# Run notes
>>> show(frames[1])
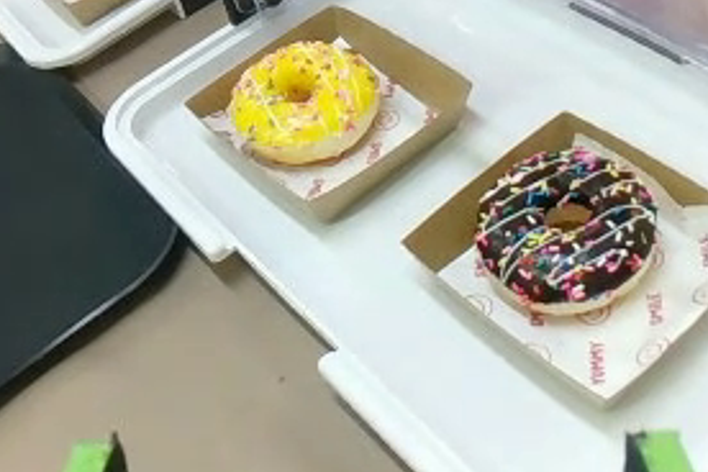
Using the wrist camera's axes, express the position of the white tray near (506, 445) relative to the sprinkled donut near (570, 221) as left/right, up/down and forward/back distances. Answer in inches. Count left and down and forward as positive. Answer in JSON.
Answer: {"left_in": 1.5, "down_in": 3.9, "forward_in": -1.7}
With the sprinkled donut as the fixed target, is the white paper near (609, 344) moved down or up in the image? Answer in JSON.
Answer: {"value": "up"}
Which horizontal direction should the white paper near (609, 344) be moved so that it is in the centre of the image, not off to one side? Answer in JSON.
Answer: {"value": "left"}
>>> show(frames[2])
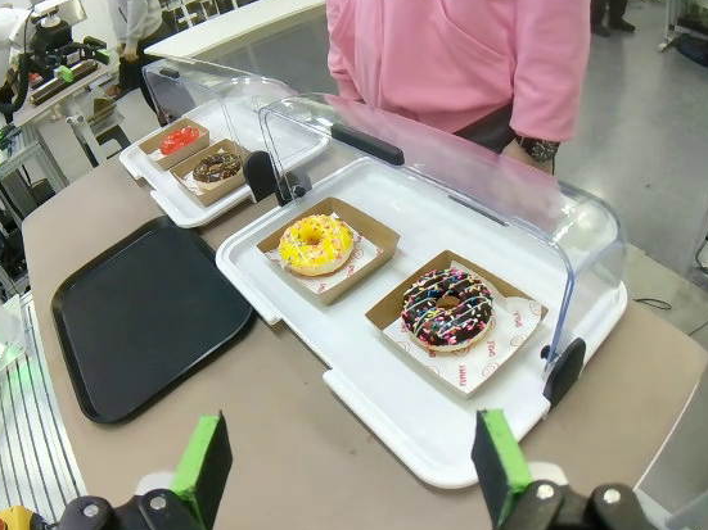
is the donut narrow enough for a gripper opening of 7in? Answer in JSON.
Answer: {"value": true}
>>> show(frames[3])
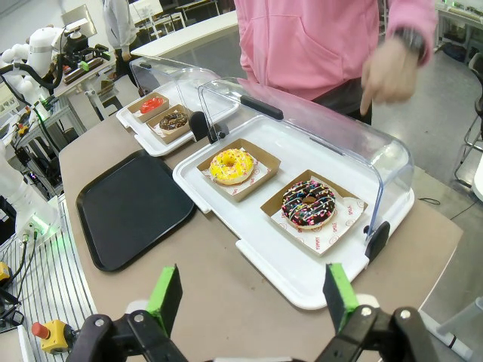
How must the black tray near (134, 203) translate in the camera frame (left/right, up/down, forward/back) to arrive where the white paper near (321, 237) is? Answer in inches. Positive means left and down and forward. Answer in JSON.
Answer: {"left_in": -15.2, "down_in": 1.8, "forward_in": -7.0}
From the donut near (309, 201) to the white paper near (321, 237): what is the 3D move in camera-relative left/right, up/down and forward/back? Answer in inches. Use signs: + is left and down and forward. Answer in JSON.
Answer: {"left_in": -0.7, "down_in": 2.4, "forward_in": -0.5}
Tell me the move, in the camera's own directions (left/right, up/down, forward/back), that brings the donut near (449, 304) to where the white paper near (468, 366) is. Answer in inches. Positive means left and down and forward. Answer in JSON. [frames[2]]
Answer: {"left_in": -0.7, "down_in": 2.4, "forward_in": -0.5}
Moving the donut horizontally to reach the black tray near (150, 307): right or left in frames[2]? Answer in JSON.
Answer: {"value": "left"}
